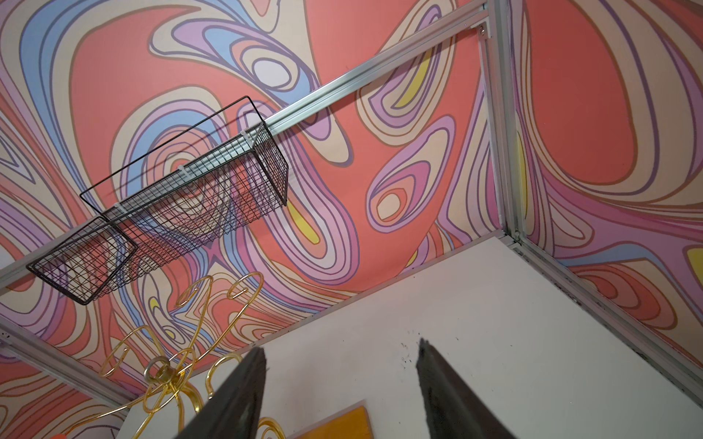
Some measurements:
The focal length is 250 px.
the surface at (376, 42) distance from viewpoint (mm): 439
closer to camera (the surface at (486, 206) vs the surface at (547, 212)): surface at (547, 212)
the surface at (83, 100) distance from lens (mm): 436
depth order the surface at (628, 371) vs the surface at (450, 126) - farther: surface at (450, 126)
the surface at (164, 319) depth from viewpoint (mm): 661
